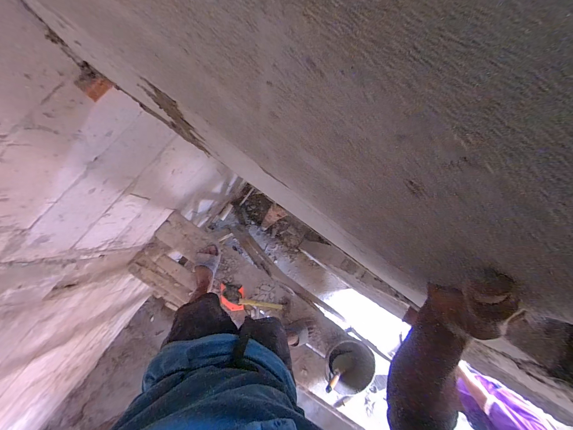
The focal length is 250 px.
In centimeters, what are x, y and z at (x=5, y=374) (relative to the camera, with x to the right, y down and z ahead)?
(-124.5, 70.8, 111.4)

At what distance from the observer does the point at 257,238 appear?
8.797 feet

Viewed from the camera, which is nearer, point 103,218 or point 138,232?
point 103,218

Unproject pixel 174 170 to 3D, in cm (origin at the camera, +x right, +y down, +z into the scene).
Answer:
(-47.2, -18.9, 105.6)

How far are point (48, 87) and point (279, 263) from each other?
239.0 centimetres

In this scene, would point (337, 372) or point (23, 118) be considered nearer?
point (23, 118)

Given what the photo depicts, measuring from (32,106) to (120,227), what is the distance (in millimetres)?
657

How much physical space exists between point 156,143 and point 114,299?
127.9cm

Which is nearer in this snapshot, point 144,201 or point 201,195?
point 144,201

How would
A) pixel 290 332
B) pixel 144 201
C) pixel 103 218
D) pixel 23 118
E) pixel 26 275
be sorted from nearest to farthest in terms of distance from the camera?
pixel 23 118
pixel 26 275
pixel 103 218
pixel 144 201
pixel 290 332

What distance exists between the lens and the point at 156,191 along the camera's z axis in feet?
3.52

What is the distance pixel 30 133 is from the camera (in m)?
0.47

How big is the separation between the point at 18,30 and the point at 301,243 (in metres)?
2.41

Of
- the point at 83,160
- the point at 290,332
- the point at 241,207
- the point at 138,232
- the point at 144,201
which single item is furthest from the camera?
the point at 241,207

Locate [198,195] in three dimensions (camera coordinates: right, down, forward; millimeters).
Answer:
(-567, -129, 1618)

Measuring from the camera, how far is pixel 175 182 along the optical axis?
1176 millimetres

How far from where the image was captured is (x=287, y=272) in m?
2.70

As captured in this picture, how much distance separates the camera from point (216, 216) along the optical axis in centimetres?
253.9

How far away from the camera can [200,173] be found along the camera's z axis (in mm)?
1352

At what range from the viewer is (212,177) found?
158.5 centimetres

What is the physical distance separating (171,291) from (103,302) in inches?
19.00

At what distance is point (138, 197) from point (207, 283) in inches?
22.97

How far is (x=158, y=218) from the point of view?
50.54 inches
